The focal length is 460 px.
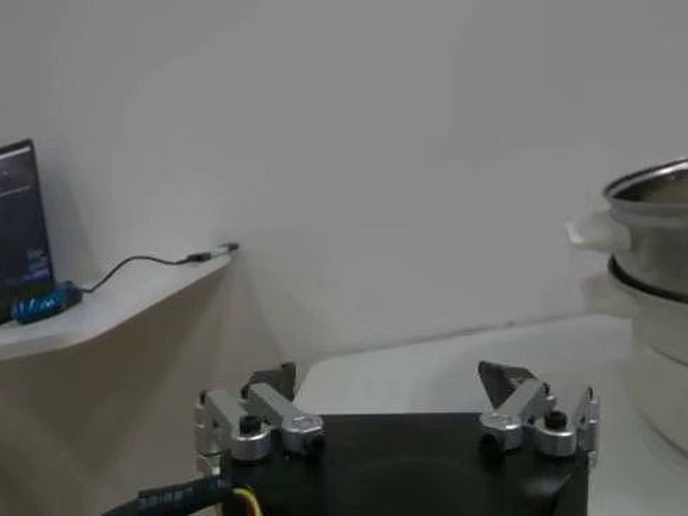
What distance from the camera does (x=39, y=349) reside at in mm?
463

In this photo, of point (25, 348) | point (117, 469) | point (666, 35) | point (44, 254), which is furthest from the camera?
point (117, 469)

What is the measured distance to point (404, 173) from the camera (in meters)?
0.690

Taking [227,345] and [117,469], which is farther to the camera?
[117,469]

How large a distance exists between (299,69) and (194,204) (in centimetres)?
27.7

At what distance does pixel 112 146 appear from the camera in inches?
31.07

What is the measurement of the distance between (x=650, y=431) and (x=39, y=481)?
1.132 meters

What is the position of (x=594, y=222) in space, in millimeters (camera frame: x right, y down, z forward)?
(225, -32, 401)

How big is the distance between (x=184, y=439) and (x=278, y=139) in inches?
23.14

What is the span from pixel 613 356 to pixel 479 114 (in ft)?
1.205

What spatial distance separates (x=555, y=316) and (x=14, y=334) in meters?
0.701

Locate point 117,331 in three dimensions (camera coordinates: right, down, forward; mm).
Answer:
(-417, 135, 860)

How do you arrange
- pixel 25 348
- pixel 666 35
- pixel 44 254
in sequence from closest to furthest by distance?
pixel 25 348
pixel 666 35
pixel 44 254

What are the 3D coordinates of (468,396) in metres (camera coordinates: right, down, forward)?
(0.150, 0.166, 0.546)

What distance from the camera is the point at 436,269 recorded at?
2.333ft

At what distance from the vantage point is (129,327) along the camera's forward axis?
0.854m

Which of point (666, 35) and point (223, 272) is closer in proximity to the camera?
point (666, 35)

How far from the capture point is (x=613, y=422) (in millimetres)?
432

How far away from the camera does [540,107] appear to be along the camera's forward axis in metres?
0.629

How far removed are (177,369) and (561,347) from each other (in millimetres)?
651

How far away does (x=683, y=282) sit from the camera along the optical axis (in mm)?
319

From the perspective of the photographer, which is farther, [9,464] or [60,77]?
[9,464]

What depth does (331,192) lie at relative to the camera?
721mm
